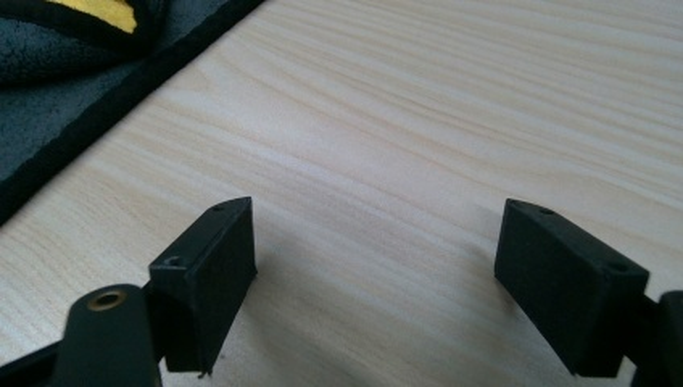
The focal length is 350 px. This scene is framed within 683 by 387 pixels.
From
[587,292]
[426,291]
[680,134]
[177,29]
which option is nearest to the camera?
[587,292]

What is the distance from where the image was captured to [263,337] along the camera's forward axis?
9.6 centimetres

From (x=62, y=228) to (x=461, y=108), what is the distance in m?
0.146

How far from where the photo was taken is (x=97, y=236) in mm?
111

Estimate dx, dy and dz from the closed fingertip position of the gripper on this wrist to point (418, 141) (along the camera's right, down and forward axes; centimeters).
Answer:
(2.0, -2.6, 1.7)

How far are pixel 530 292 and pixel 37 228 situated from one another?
14.5 centimetres

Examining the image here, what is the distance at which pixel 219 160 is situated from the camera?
4.94 inches

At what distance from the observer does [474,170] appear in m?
0.122

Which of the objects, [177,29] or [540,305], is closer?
[540,305]

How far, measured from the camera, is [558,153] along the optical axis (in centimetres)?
12.6

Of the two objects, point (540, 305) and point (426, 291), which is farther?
point (426, 291)

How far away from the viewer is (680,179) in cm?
11.9

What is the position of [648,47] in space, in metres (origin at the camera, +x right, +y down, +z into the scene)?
(0.135, -0.064, 0.153)

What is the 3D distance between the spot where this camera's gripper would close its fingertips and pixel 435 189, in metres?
0.025

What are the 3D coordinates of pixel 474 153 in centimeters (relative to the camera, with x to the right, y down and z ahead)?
(4.8, -1.4, 12.6)

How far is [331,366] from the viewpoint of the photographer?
0.303ft

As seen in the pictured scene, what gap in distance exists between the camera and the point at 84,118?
5.23 inches

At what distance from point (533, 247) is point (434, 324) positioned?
0.120 feet

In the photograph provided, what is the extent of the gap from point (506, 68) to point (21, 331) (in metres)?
0.190

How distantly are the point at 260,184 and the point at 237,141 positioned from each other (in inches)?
0.85

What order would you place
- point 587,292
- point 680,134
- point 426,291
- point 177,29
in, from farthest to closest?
point 177,29
point 680,134
point 426,291
point 587,292

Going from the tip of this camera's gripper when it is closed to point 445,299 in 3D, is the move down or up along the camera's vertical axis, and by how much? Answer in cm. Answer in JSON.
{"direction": "down", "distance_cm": 2.4}

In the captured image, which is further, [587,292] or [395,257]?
[395,257]

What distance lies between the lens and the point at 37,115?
5.22 inches

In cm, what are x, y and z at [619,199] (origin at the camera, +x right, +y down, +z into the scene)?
(9.3, 0.2, 11.6)

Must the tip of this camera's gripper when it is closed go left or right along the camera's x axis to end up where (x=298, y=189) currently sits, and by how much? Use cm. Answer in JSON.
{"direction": "left", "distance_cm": 2.3}

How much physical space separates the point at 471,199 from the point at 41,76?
0.173 metres
